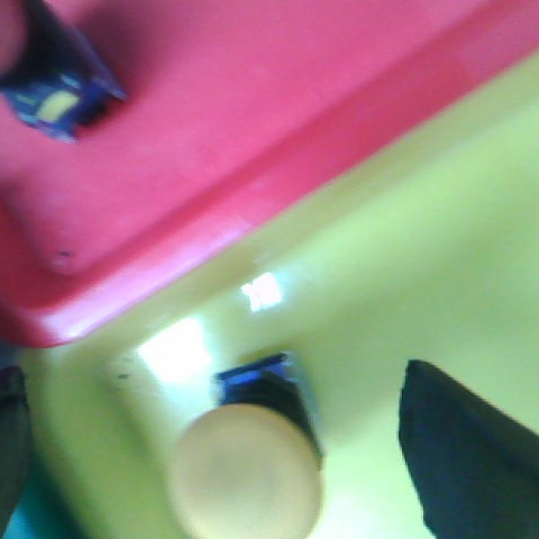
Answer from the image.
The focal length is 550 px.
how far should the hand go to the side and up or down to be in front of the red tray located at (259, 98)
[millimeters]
13 mm right and 54 mm up

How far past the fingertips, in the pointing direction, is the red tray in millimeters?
113 mm

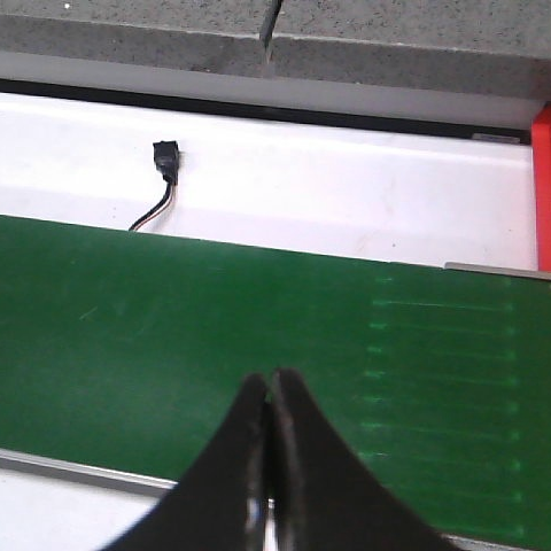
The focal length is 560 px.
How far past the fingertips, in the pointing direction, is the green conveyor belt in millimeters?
198 mm

